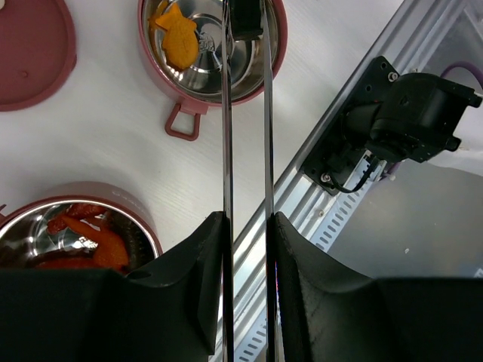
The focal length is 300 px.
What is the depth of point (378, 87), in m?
0.417
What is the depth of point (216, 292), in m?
0.107
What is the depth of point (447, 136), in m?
0.274
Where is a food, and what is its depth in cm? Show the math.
Position in the image: (179, 41)
Opposite edges: (163, 41), (194, 32)
Size in the image = sqrt((194 - 163)^2 + (41 - 32)^2) = 32 px
True size: about 3.4 cm
Depth = focal length * true size / size in the image = 300 * 3.4 / 32 = 31.9 cm
